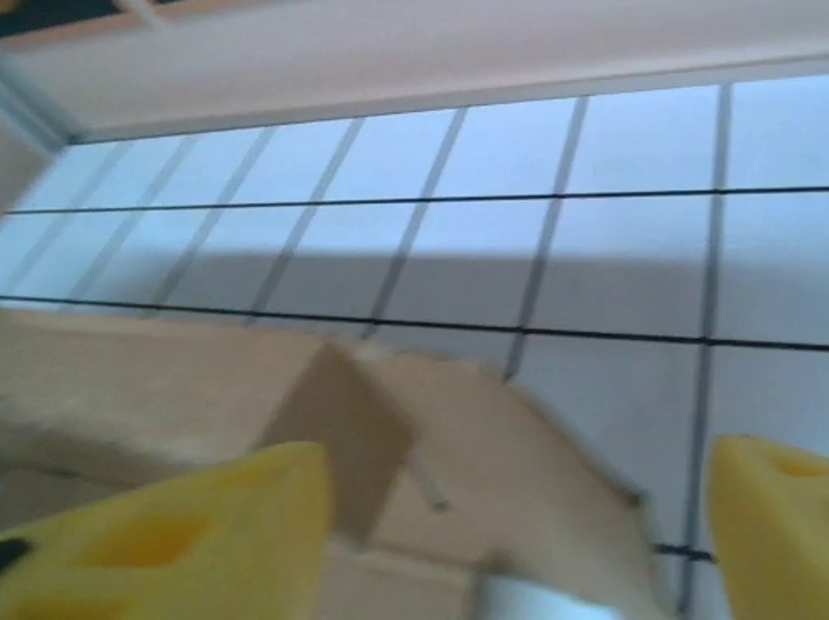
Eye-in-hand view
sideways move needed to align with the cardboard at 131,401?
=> Left by 11.4 cm.
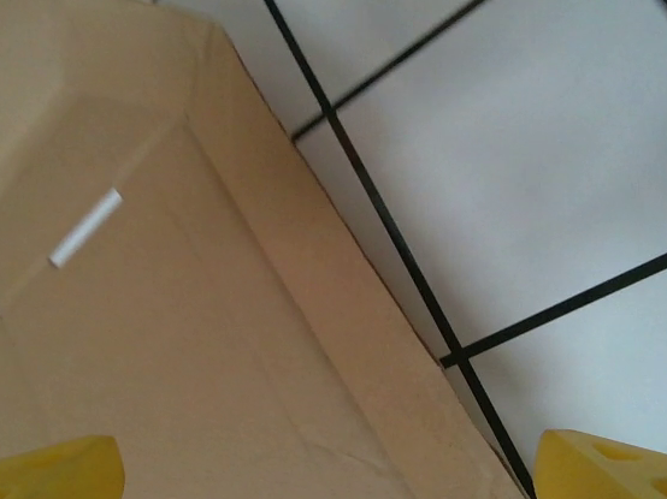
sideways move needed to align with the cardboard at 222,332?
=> Left by 4.2 cm.
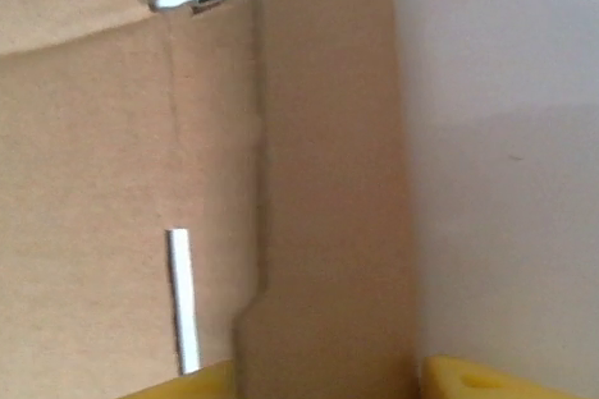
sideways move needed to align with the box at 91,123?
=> Left by 6.2 cm.
